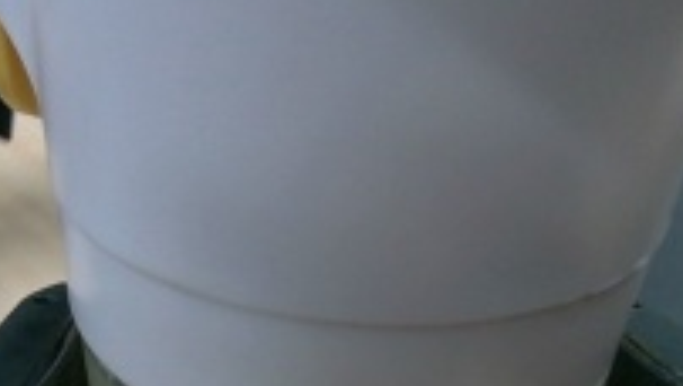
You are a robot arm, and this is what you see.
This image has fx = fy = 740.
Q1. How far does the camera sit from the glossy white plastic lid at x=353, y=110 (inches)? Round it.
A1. 2 inches.

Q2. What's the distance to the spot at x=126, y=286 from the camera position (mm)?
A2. 64 millimetres.

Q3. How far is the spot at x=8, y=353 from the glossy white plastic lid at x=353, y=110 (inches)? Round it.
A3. 2 inches.

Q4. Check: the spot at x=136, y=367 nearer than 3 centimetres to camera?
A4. No.

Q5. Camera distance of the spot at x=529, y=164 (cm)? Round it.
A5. 6 centimetres.

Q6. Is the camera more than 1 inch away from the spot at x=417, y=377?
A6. Yes.

